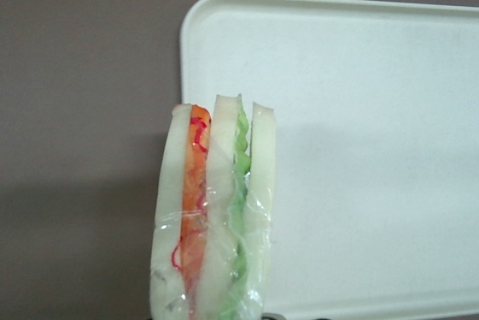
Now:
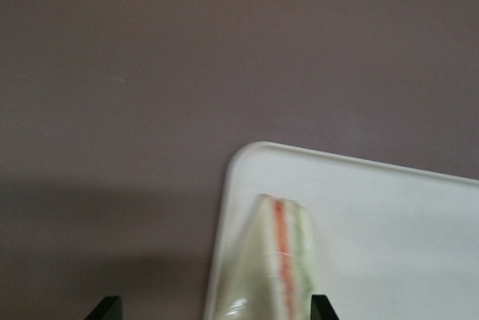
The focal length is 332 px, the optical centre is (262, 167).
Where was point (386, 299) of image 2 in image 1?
[400, 176]
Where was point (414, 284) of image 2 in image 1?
[432, 153]
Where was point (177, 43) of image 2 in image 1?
out of view
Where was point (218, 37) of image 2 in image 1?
out of view
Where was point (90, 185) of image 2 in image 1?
[13, 87]
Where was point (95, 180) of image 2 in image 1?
[18, 79]
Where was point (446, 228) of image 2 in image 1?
[463, 81]
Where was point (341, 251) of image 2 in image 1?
[339, 126]
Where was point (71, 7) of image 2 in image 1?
out of view
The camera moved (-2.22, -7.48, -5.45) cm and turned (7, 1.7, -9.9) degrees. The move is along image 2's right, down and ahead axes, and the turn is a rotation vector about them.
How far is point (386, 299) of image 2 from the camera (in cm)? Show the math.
In image 1: (400, 176)
Lens distortion: small
Corrected for the turn = (400, 176) rotated by (-7, -1.7, 9.9) degrees = (384, 239)
Disparity in y = 239 - 299 = -60 px
Pixels from centre = 239 - 167 = 72 px
Depth = (focal length · move down - pixels from centre · move ahead) / disparity = (332 · (-7.48) - 72 · (-5.45)) / (-60) = (-2483.36 - (-392.4)) / (-60) = -2090.96 / (-60) = 34.8 cm
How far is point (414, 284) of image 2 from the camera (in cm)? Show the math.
In image 1: (432, 153)
Lens distortion: small
Corrected for the turn = (432, 153) rotated by (-7, -1.7, 9.9) degrees = (417, 222)
Disparity in y = 222 - 284 = -62 px
Pixels from centre = 222 - 167 = 55 px
Depth = (focal length · move down - pixels from centre · move ahead) / disparity = (332 · (-7.48) - 55 · (-5.45)) / (-62) = (-2483.36 - (-299.75)) / (-62) = -2183.61 / (-62) = 35.2 cm
